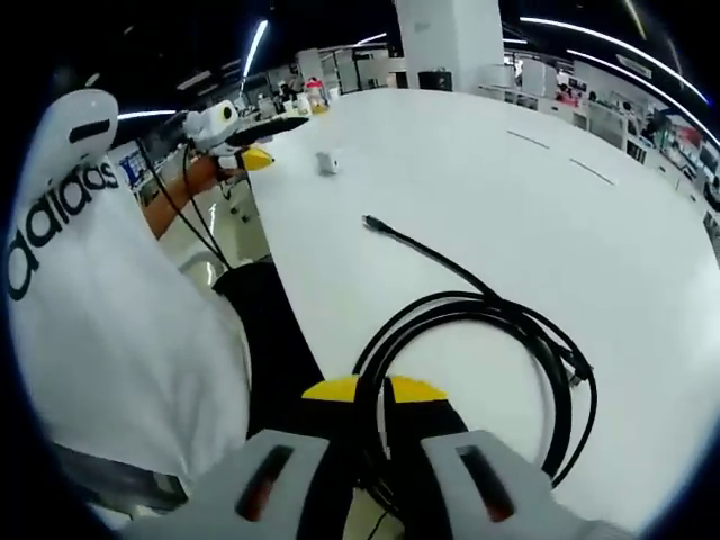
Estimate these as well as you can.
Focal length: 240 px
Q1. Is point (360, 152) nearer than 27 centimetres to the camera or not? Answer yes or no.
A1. No

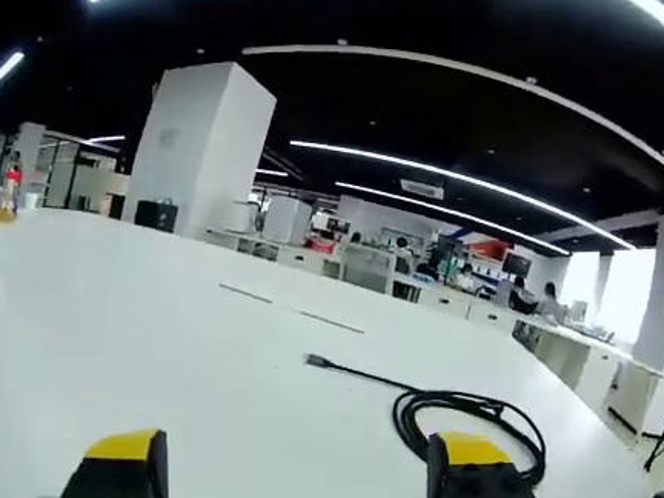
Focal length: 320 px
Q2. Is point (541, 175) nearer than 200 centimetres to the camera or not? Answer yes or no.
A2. No

